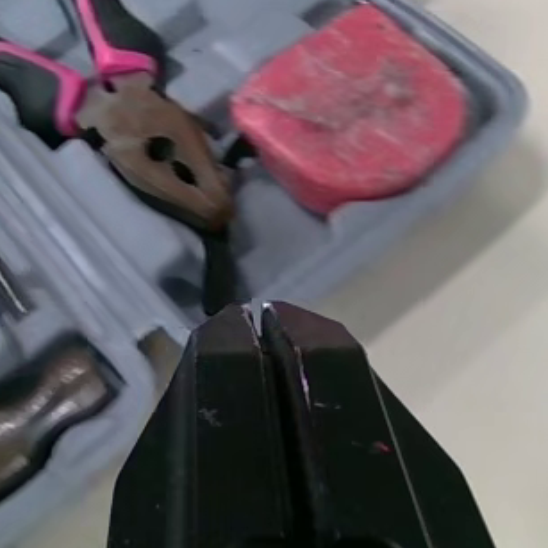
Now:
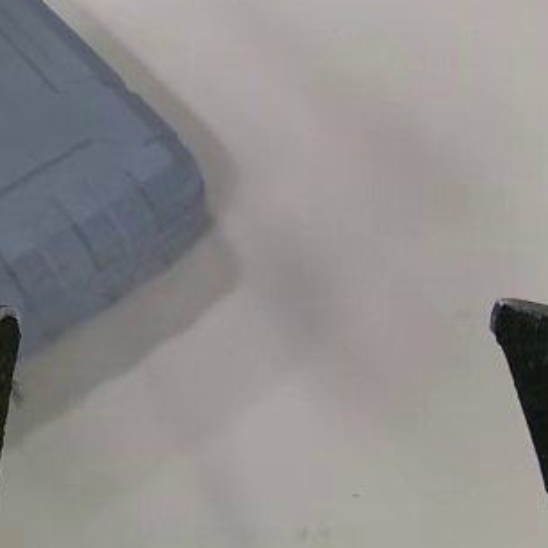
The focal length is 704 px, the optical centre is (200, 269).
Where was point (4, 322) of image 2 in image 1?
on the gripper
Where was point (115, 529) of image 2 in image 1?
out of view
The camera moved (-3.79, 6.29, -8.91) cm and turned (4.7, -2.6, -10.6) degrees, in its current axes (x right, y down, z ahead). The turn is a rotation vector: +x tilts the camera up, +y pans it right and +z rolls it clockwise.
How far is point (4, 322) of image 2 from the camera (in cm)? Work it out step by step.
In image 1: it moves with the camera, so can't triangulate
Depth by eye ≈ 9.6 cm
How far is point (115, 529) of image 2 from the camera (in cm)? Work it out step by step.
In image 1: out of view, so can't triangulate
Depth by eye ≈ 22.3 cm
